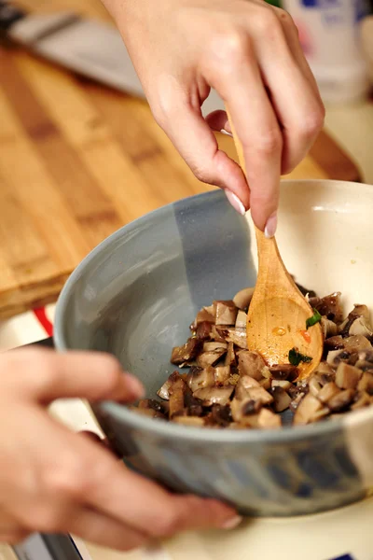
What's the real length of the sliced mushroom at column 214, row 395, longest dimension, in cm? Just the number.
2.5
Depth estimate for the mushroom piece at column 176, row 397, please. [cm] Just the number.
65.5
